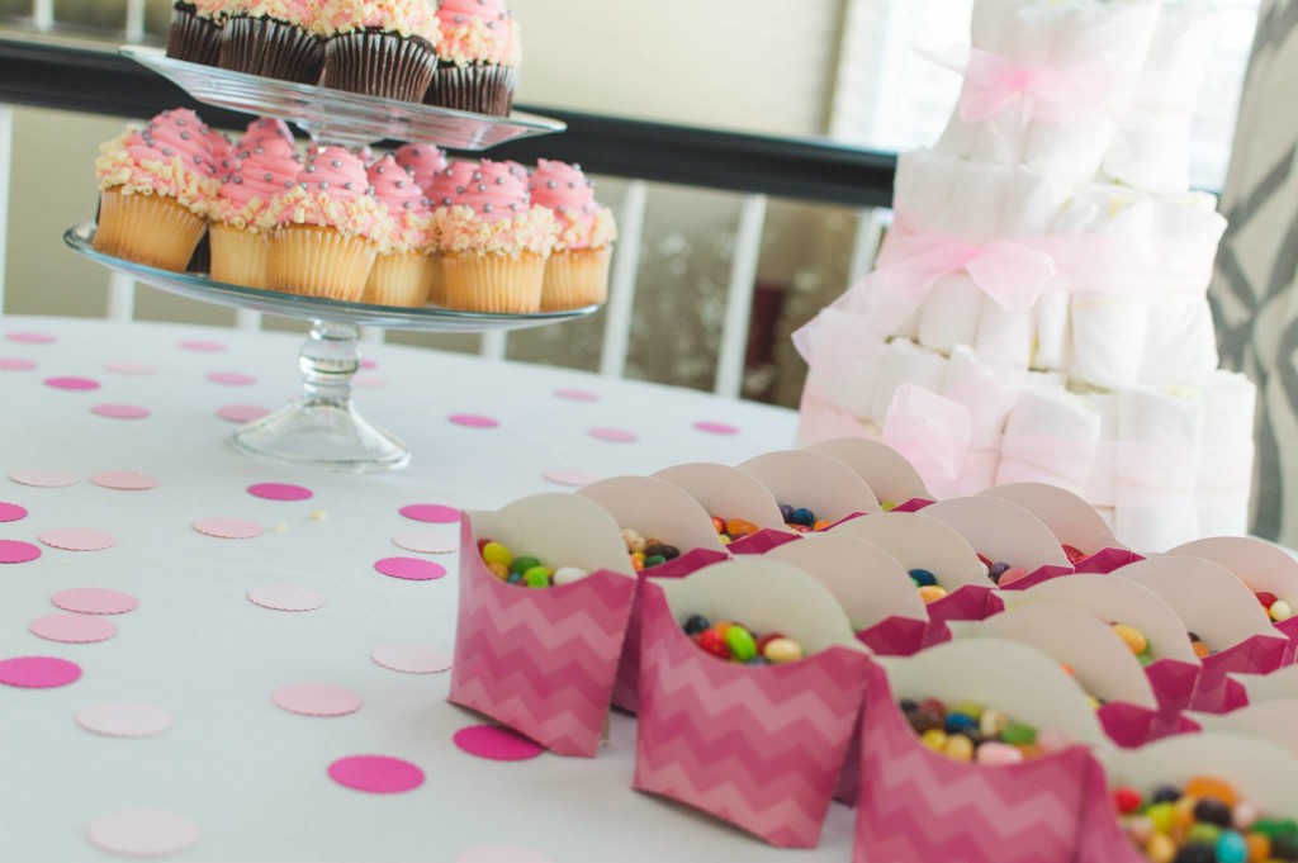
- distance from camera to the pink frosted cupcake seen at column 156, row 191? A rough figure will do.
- Roughly 1.2 m from the viewpoint.
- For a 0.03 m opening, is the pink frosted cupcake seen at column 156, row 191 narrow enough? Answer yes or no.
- no
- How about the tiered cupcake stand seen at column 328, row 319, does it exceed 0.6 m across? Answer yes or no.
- no
